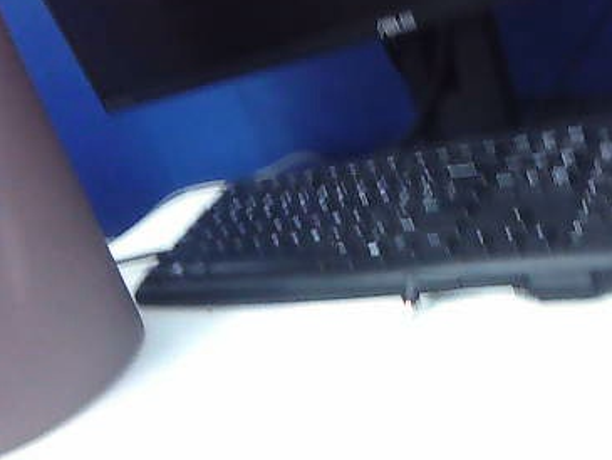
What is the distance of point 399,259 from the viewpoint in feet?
1.56

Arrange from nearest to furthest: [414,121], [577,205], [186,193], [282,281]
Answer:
[577,205]
[282,281]
[414,121]
[186,193]

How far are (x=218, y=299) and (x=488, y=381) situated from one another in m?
0.25

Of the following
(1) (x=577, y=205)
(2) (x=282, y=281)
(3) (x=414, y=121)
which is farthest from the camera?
(3) (x=414, y=121)

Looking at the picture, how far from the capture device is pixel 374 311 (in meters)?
0.47

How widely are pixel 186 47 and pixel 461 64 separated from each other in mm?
220

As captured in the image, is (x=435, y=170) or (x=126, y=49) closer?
(x=435, y=170)

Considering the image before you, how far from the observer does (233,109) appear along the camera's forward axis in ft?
2.70

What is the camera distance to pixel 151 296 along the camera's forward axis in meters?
0.62

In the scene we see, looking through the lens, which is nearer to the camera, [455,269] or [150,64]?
[455,269]

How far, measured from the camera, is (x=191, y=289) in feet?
1.91

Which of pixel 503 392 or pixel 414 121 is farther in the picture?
pixel 414 121

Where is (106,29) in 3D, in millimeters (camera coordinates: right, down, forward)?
(-164, -167, 646)

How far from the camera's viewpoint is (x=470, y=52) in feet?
1.80

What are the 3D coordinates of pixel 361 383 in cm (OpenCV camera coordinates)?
(3.0, 8.2, 41.2)

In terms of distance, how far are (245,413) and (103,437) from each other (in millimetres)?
98

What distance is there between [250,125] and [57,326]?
14.82 inches

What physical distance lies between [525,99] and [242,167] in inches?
13.69

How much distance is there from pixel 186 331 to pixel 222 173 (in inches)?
14.03

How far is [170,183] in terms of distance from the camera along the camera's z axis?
938 mm

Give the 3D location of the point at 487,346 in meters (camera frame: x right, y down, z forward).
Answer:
(0.094, 0.061, 0.393)

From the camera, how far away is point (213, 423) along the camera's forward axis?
43.9 cm

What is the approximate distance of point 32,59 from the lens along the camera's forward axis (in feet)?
3.10
